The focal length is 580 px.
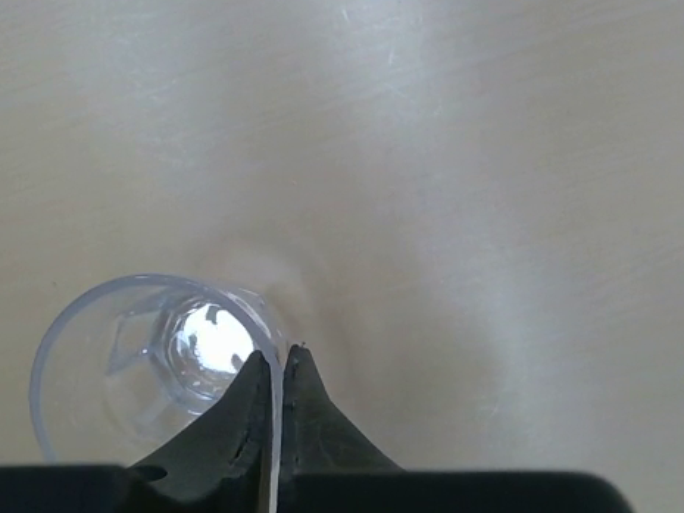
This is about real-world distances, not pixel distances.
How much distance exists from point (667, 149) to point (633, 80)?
0.081 feet

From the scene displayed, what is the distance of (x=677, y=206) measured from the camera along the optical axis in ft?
0.641

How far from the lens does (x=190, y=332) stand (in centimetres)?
20.2

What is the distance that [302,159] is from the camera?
0.200 metres

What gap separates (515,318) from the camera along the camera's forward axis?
0.656ft

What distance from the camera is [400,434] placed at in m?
0.204

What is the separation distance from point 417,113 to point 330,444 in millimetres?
138

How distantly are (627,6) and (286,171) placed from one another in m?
0.120

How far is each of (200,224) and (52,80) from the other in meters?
0.074

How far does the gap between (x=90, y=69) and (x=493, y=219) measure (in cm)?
14.8

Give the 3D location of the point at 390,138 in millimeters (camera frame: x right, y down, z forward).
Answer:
(16, -39, 198)

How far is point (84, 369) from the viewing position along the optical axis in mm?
206

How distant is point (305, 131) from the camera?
0.653 ft

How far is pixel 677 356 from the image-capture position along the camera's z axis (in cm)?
19.8

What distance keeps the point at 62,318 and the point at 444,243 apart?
140 mm

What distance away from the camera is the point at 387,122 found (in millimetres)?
198

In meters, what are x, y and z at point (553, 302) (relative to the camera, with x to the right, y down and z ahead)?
(0.071, 0.015, 0.199)

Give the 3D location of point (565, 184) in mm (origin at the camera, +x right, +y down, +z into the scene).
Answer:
(73, -23, 197)
